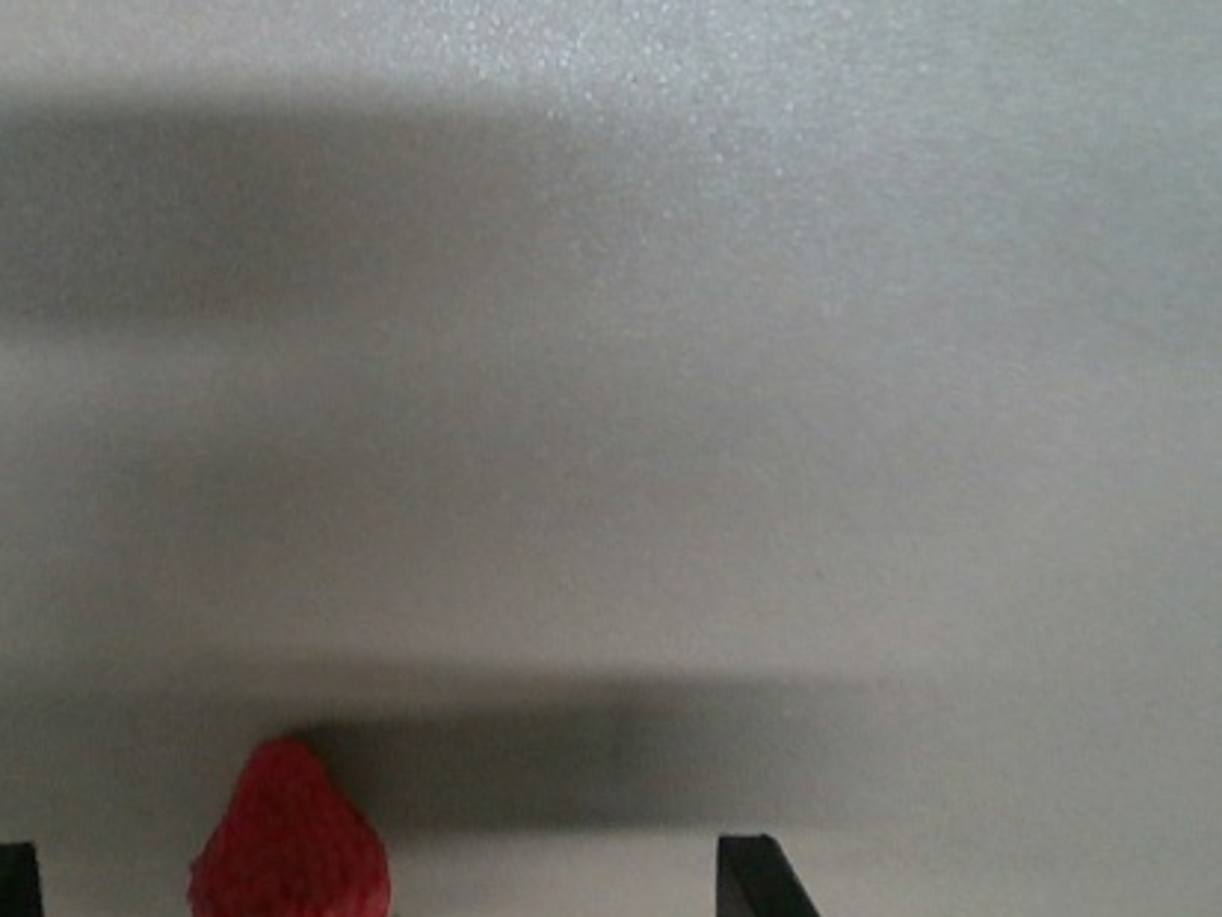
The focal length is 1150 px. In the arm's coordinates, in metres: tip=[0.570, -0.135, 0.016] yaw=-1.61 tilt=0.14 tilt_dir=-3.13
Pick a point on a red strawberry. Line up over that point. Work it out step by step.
Red strawberry: at (288, 894)
Spot straight below the gripper: (388, 769)
Error right in the picture ≈ -0.015 m
Error up in the picture ≈ -0.010 m
Picture right, in the arm's axes = (cos(yaw), sin(yaw)) = (cos(-1.61), sin(-1.61)) = (-0.039, -0.999)
Picture up, in the arm's axes = (-sin(yaw), cos(yaw)) = (0.999, -0.039)
Move = error right × picture right + error up × picture up = -0.015 × (-0.039, -0.999) + (-0.010) × (0.999, -0.039) = (-0.009, 0.015) m
New position = tip + move = (0.570, -0.135) + (-0.009, 0.015) = (0.561, -0.120) m
Length of the move = √((-0.009)² + 0.015²) = 0.017 m
Already lined up (within 0.02 m)? 0.017 < 0.02, so yes
